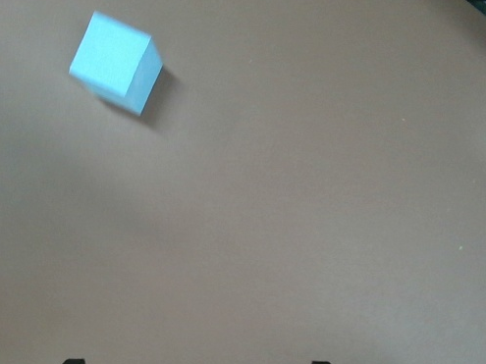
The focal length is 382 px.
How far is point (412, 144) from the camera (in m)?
0.41
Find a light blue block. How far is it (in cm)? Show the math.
Position in the image: (116, 62)
Edges: (79, 45), (155, 81)
Size in pixels = √((155 - 79)² + (81 - 45)²) = 84 px
Physical size ≈ 8.0 cm
Depth = focal length · physical size / size in pixels = 382 · 8.0 / 84 = 36.4 cm
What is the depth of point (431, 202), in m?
0.41
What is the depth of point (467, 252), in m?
0.41
